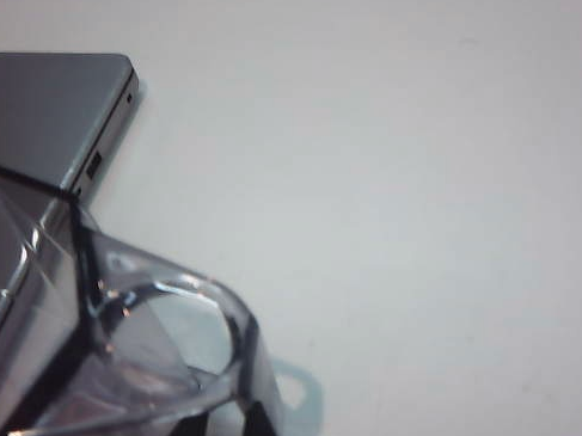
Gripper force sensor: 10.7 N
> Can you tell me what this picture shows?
It shows a close view of a pale surface with part of a closed grey laptop at the left and a transparent, dark-edged plastic piece with a round hole in the lower left.
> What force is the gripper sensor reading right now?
The gripper force sensor reads 10.7 N.
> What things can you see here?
A grey laptop and a clear plastic gripper part on a white surface.
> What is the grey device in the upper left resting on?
It is resting on a plain white surface.
> Given the spot at pixel 121,2 and the spot at pixel 17,67, return the one closer to the camera.
The spot at pixel 17,67 is the nearer one.
